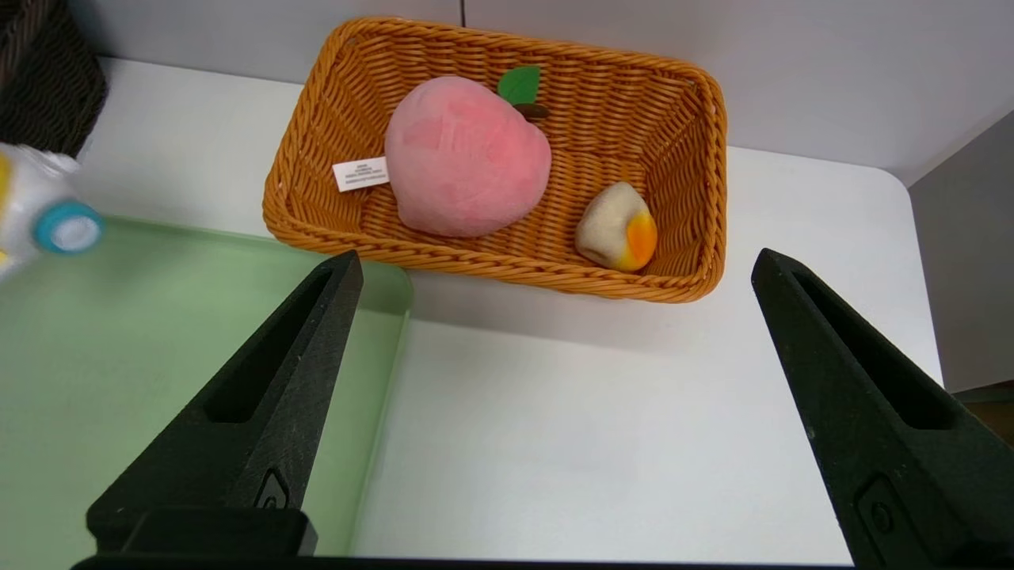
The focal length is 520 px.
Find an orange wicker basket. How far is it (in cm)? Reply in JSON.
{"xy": [635, 123], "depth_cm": 41.8}
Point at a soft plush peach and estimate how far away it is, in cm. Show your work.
Location: (466, 151)
Edge pixels: (386, 156), (550, 156)
Apparent size = 550 - 386 = 164 px
Physical size ~ 11.6 cm
Distance from the camera = focal length * physical size / apparent size = 520 * 11.6 / 164 = 36.8 cm
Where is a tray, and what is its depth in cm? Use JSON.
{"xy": [128, 317], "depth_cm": 38.4}
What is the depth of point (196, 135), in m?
0.461
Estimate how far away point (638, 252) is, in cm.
37.3
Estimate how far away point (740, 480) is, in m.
0.355
